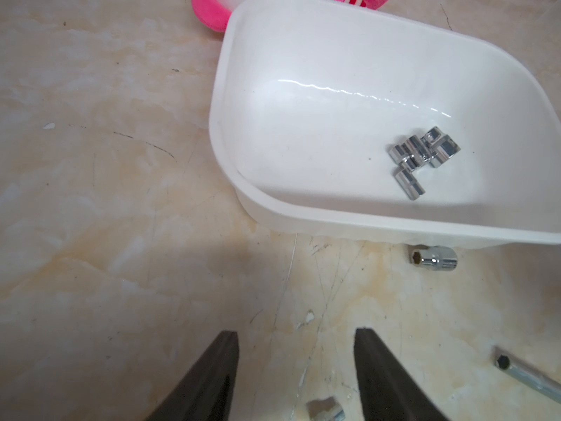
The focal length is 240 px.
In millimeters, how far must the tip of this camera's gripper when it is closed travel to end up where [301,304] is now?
65

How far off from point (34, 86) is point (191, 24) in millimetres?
138

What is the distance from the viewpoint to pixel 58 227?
15.8cm

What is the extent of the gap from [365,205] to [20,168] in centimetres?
24.3

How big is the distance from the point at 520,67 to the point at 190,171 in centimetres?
28.0

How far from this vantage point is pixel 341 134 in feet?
0.691

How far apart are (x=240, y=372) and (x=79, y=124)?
0.200 metres

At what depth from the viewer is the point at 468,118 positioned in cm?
22.5

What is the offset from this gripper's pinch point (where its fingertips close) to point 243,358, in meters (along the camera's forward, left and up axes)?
(0.049, 0.028, -0.034)

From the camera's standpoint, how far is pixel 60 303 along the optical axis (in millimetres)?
144

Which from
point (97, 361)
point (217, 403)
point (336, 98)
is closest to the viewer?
point (217, 403)

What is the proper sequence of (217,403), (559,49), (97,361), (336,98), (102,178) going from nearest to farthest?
(217,403) → (97,361) → (102,178) → (336,98) → (559,49)

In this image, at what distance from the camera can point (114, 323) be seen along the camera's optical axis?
0.143 meters

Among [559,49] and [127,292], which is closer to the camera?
[127,292]

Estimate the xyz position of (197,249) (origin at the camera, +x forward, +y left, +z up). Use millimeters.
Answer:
(164, 55, -24)

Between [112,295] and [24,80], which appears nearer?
[112,295]

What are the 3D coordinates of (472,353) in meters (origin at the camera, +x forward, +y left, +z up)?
(0.162, -0.138, -0.096)

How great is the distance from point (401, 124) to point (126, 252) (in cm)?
25.0

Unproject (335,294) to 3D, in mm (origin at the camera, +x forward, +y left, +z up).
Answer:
(165, -39, -55)

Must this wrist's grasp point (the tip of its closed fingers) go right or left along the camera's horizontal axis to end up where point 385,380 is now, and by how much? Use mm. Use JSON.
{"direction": "right", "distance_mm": 23}

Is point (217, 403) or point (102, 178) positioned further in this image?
point (102, 178)

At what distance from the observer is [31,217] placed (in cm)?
15.8

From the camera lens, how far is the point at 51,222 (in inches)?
6.23

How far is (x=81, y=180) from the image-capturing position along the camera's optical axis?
170 mm

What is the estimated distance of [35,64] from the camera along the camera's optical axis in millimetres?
198

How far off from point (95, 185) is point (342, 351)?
196 millimetres

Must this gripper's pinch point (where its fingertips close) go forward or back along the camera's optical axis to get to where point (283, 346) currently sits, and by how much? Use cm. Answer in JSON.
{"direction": "forward", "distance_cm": 5.4}
